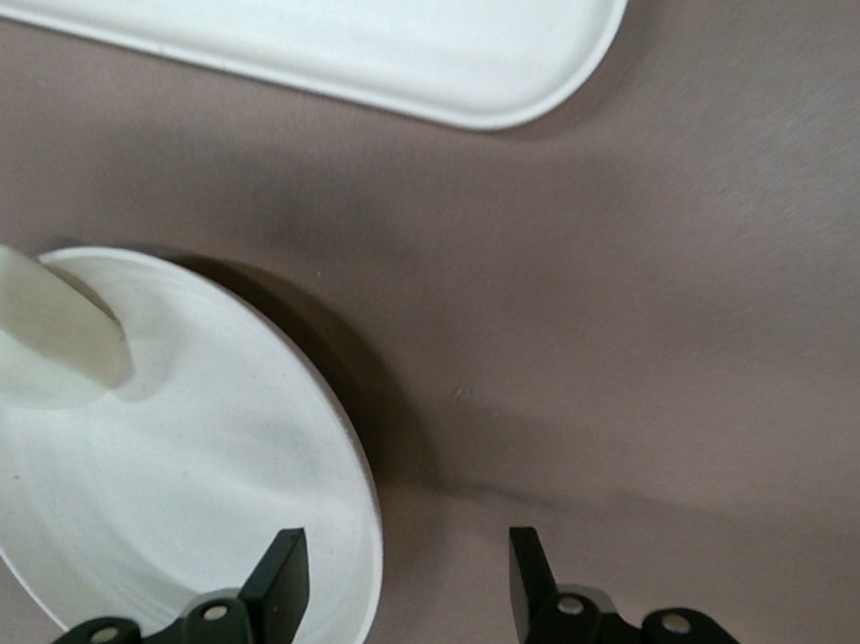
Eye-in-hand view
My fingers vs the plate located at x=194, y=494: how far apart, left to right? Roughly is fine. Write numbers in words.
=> left nine centimetres
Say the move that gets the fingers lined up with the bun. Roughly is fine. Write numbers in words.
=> left twelve centimetres, then up six centimetres
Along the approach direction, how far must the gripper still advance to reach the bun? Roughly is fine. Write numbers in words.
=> three centimetres
